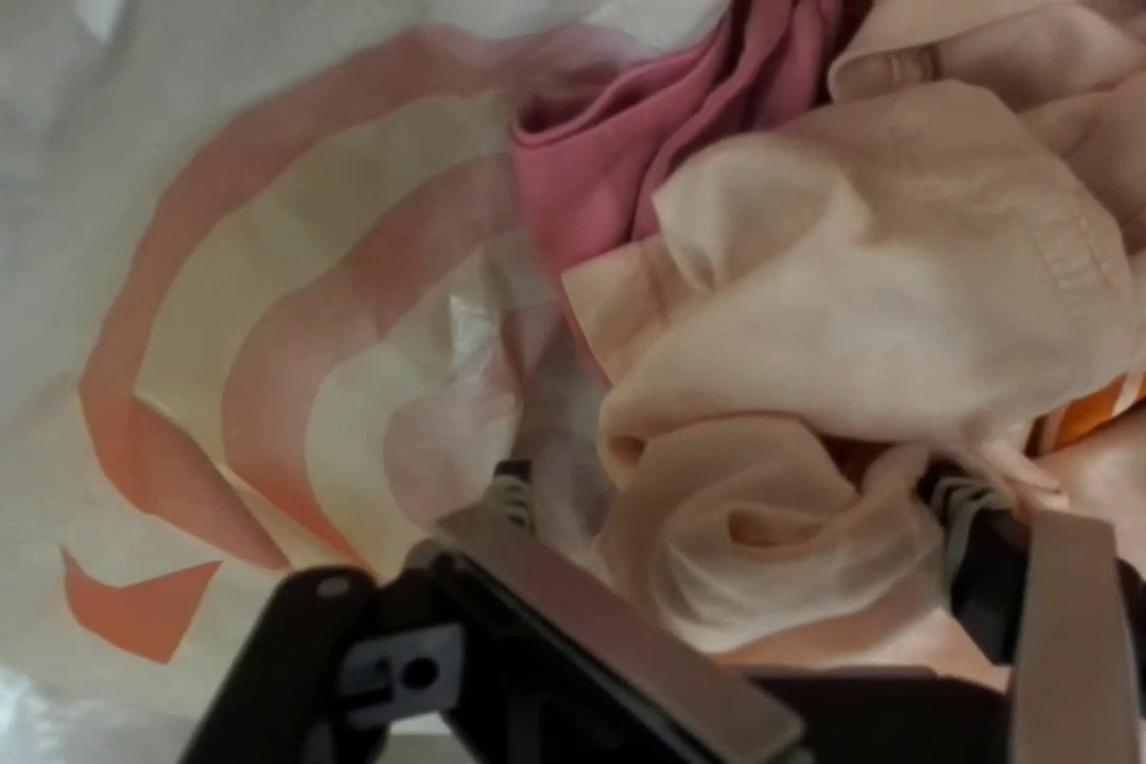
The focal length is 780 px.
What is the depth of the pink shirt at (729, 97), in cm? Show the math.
Physical span: about 7.2 cm
Endpoints: (521, 200), (849, 39)
Span in the image = sqrt((849 - 521)^2 + (200 - 39)^2) = 365 px
Distance = focal length * physical span / span in the image = 780 * 7.2 / 365 = 15.4 cm
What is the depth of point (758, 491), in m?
0.14
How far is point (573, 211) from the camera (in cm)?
17.1
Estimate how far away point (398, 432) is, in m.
0.22
